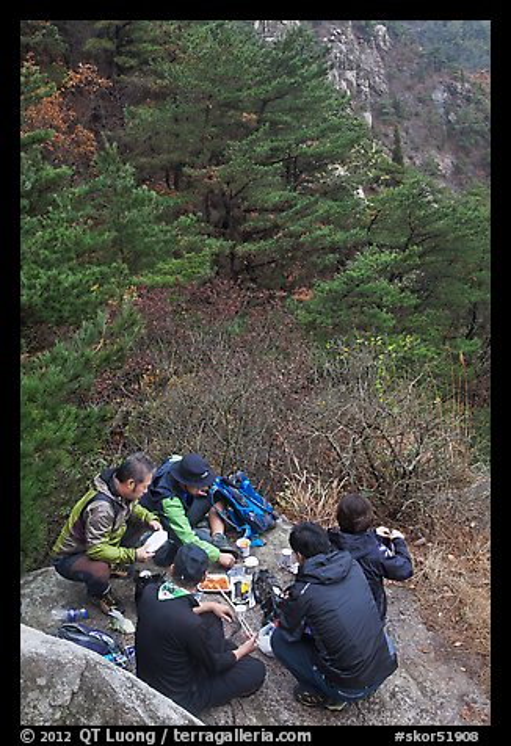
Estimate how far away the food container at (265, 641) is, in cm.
393.6
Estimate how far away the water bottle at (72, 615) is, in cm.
413.7
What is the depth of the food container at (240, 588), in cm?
437.9
